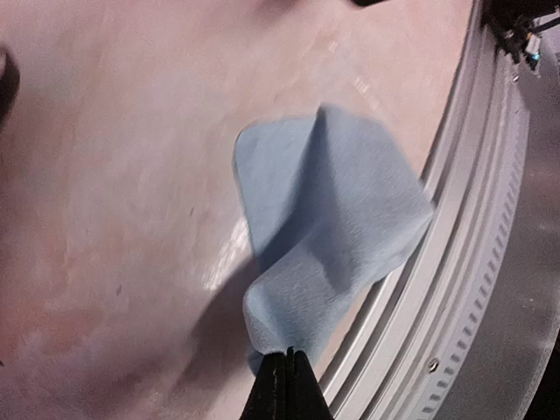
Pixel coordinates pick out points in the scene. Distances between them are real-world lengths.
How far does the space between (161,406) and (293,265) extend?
7.9cm

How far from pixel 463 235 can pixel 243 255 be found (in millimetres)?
151

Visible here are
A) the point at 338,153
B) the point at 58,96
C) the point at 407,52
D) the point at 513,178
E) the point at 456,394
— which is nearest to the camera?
the point at 58,96

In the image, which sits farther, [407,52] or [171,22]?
[407,52]

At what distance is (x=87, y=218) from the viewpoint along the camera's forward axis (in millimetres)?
89

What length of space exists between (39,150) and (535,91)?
45.7 centimetres

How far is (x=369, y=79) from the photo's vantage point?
0.14m

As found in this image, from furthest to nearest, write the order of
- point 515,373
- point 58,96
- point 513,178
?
point 515,373 → point 513,178 → point 58,96

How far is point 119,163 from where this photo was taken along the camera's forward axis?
0.09 meters

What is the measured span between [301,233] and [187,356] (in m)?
0.07

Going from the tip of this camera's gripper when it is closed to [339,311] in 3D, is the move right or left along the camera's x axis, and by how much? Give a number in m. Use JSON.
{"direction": "right", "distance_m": 0.020}

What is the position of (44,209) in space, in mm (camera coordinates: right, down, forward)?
(-78, 0, 81)

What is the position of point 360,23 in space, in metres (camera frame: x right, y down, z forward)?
(0.042, -0.099, 0.140)

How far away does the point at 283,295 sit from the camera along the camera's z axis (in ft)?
0.33

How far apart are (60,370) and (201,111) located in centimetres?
11.0

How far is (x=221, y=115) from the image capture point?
109mm

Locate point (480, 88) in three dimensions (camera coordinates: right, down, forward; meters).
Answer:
(0.160, -0.098, 0.199)

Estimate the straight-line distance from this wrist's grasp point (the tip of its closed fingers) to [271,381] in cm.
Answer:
2.2

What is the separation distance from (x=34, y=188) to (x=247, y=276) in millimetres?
84

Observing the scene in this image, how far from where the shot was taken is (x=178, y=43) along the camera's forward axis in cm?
10.0

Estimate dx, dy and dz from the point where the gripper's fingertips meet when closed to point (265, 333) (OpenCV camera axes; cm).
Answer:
(-0.6, -1.1, 0.0)

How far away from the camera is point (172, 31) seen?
0.10 meters

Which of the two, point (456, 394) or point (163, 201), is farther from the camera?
point (456, 394)

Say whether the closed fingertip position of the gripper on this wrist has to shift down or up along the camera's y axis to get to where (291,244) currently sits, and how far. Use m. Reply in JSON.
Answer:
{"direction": "up", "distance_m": 0.038}

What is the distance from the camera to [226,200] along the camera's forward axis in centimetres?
11.1

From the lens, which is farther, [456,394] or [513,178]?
[513,178]

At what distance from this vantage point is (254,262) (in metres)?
0.12
